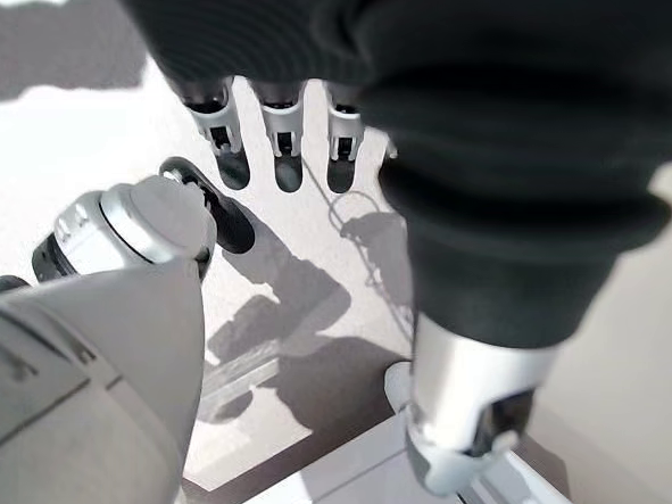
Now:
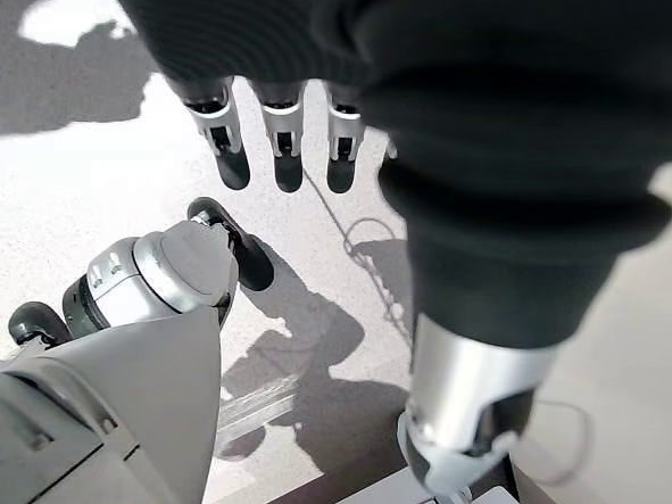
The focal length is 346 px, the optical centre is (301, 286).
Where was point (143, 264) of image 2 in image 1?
[112, 215]
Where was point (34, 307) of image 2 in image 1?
[8, 281]
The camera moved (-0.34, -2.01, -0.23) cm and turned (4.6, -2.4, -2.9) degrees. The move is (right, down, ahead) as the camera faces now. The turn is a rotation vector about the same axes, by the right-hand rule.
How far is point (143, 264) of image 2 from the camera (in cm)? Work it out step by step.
Same point in image 1: (112, 215)
Lens distortion: small
Corrected for the turn = (112, 215) rotated by (-4.6, 2.4, 2.9) degrees = (136, 236)
Parallax in y = 236 - 264 = -28 px
Pixels from centre = 236 - 286 = -50 px
Depth = (focal length × move down - pixels from centre × move ahead) / parallax = (346 × (-2.01) - (-50) × (-0.23)) / (-28) = (-695.46 - 11.5) / (-28) = -706.96 / (-28) = 25.2 cm
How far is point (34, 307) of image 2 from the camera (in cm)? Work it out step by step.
Same point in image 1: (8, 281)
Lens distortion: too large to triangulate
Estimated depth ≈ 58.6 cm
